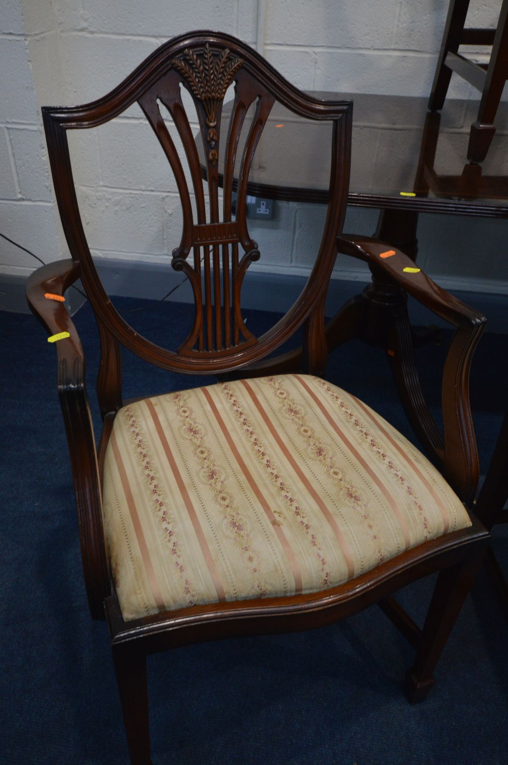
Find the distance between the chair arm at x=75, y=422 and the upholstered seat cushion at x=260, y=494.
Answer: About 0.30 m
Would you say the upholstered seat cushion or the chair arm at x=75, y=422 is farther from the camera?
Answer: The upholstered seat cushion
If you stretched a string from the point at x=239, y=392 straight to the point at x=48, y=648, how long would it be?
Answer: About 0.57 m
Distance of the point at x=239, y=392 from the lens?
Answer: About 1.43 m
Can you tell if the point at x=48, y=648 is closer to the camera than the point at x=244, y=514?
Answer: No
